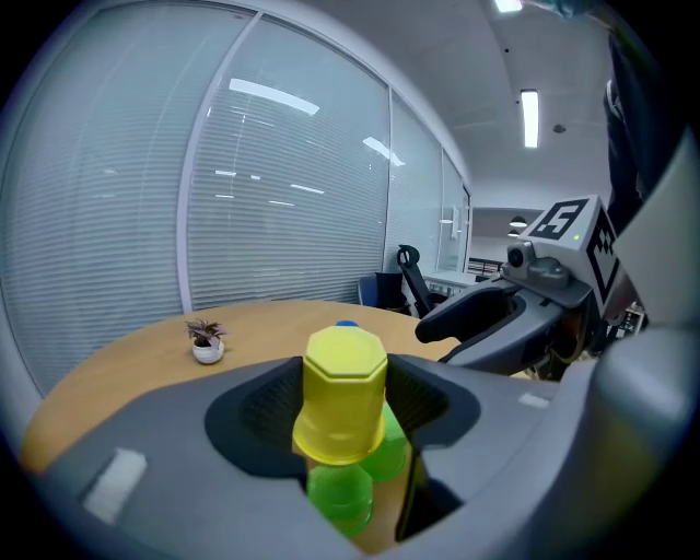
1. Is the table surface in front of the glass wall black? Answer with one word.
No
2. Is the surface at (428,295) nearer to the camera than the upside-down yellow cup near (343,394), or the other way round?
Pretty sure it's the upside-down yellow cup near (343,394).
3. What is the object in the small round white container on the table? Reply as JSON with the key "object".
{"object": "potted plant"}
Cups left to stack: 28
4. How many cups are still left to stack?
28 cups
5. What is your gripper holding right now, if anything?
A yellow cup
